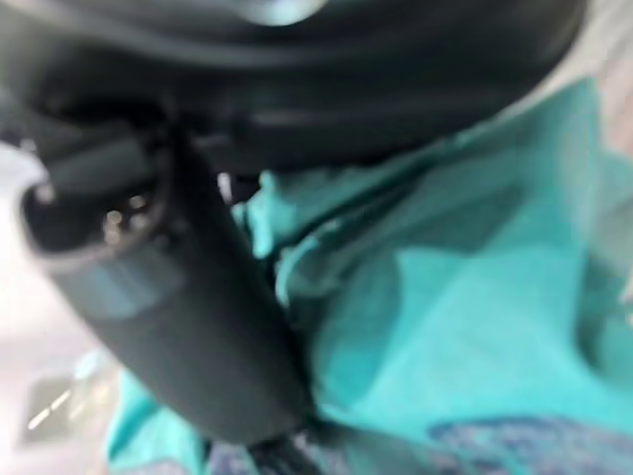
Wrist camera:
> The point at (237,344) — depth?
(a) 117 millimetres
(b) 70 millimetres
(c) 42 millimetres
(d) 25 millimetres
b
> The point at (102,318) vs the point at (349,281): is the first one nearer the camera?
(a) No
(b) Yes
b
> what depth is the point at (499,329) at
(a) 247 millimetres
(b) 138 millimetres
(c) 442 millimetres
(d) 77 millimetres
d
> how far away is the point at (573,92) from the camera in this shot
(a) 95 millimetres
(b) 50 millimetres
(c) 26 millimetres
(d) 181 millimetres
a
